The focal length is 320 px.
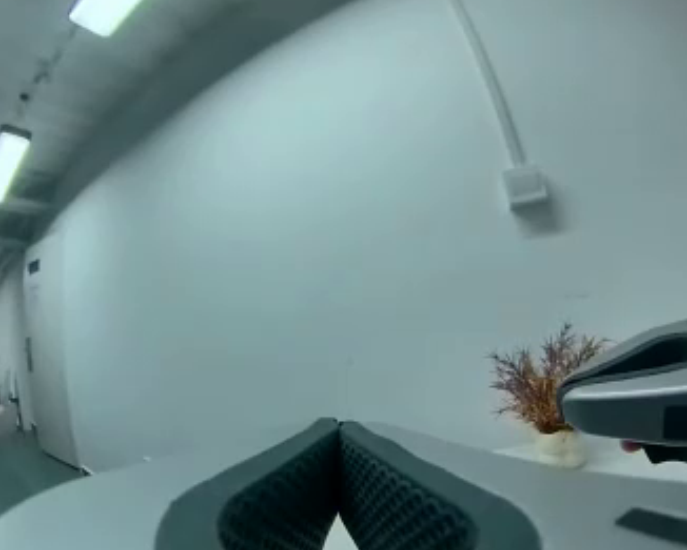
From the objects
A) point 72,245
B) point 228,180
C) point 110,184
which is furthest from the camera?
point 72,245

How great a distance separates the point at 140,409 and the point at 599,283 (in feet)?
6.343

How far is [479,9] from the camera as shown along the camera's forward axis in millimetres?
735

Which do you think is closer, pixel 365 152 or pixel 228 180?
pixel 365 152

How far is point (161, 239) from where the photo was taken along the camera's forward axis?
53.22 inches

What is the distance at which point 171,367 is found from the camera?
1277 mm

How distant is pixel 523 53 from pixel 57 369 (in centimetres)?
341.8

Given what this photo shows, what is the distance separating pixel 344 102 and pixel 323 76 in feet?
0.496

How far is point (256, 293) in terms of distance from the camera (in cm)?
106.0

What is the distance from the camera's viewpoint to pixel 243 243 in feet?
3.605

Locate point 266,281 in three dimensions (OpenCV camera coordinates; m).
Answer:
(-0.256, 0.022, 1.041)

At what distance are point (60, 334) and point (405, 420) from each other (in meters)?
2.700

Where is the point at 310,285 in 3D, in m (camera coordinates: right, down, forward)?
(-0.099, 0.032, 0.961)

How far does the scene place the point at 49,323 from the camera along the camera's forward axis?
2.115 metres

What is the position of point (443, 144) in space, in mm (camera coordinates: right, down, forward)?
(266, -345, 788)

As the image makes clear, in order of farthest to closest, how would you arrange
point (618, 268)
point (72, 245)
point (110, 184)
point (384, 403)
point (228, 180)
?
1. point (72, 245)
2. point (110, 184)
3. point (228, 180)
4. point (384, 403)
5. point (618, 268)

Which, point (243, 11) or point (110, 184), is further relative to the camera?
point (110, 184)

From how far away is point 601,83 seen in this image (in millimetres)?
598

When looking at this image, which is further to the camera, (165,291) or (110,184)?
(110,184)

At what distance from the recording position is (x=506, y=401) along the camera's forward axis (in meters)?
0.695

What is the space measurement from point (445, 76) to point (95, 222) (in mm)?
2136

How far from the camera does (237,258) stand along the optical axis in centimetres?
111.1

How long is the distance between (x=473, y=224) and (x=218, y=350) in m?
0.973
